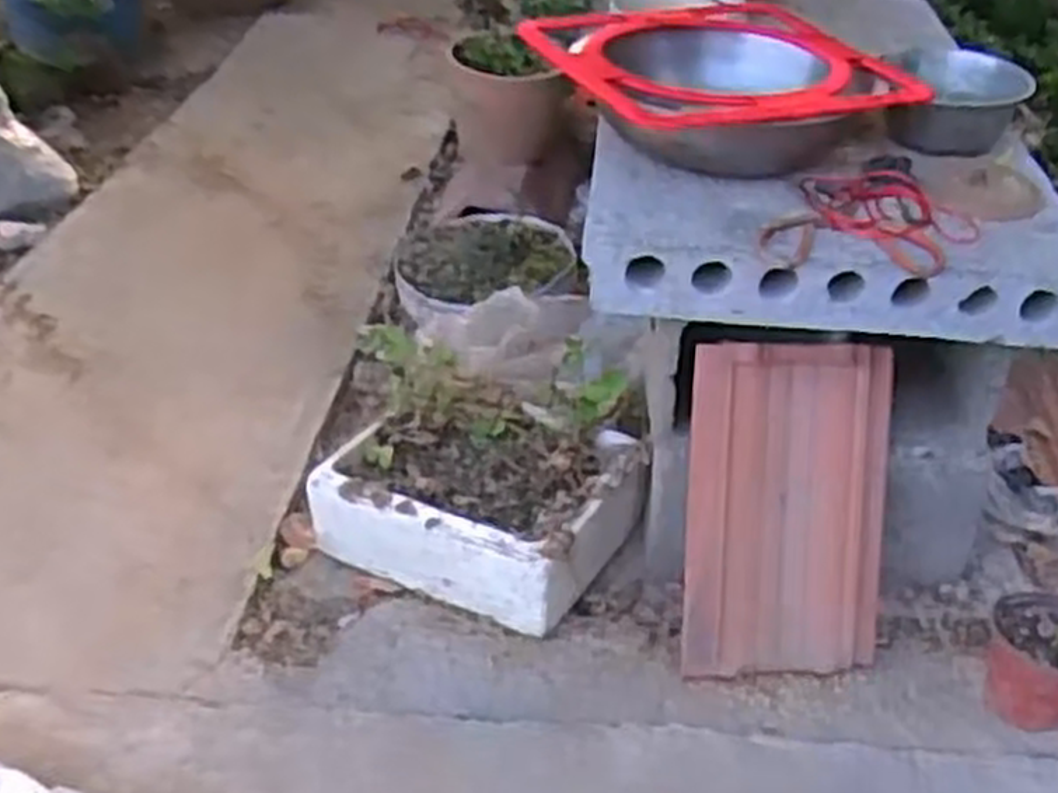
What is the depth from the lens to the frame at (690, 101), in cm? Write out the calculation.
Opposite edges: (517, 26), (932, 98)
Physical size across the line of sight ≈ 43.9 cm
Size in the image = √((932 − 517)² + (98 − 26)²) = 421 px
Focal length ≈ 1120 px
Distance from the camera = focal length × physical size / size in the image = 1120 × 43.9 / 421 = 116.8 cm
